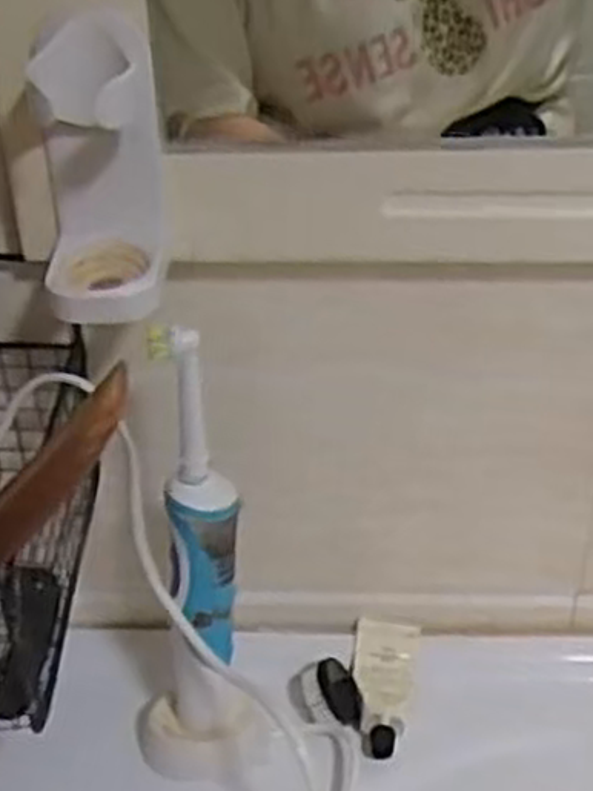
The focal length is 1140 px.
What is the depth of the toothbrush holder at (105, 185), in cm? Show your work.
Edge pixels: (84, 11), (113, 324)
Actual size across the line of sight: about 11.7 cm
Size in pixels = sqrt((113 - 84)^2 + (324 - 11)^2) = 314 px
Distance = focal length * actual size / size in pixels = 1140 * 11.7 / 314 = 42.5 cm
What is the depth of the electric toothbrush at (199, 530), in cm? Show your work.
Edge pixels: (197, 331), (194, 732)
Actual size across the line of sight: about 17.3 cm
Size in pixels = sqrt((197 - 194)^2 + (732 - 331)^2) = 401 px
Distance = focal length * actual size / size in pixels = 1140 * 17.3 / 401 = 49.2 cm
